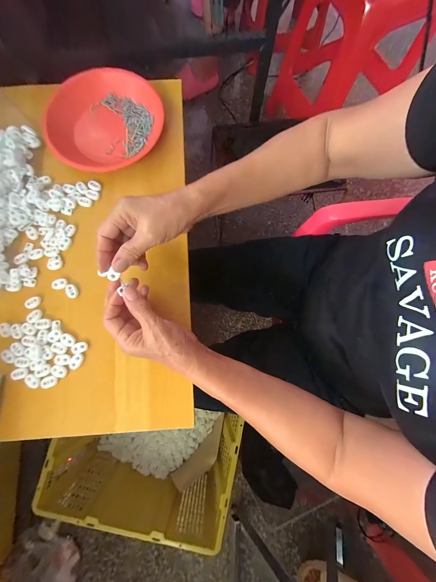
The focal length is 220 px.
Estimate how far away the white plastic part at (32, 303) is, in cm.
32.7
